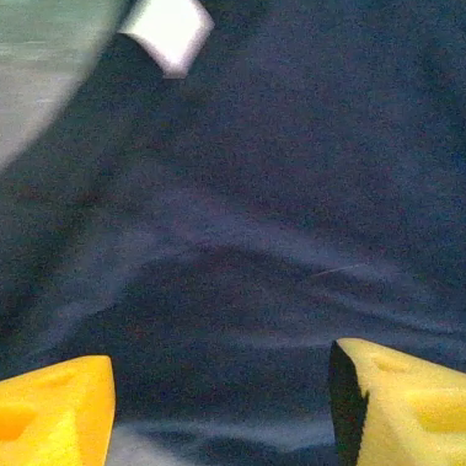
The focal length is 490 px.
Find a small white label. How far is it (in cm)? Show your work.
Pixel: (169, 22)
Edges: (135, 6), (201, 46)
Apparent span = sqrt((201 - 135)**2 + (46 - 6)**2) = 77 px
Real span ~ 3.0 cm
Depth = focal length * real span / apparent span = 490 * 3.0 / 77 = 19.1 cm
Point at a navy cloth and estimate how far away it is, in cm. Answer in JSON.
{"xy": [376, 164], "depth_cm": 19.6}
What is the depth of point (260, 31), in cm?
19.6
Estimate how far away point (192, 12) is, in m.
0.193
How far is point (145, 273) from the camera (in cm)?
17.8
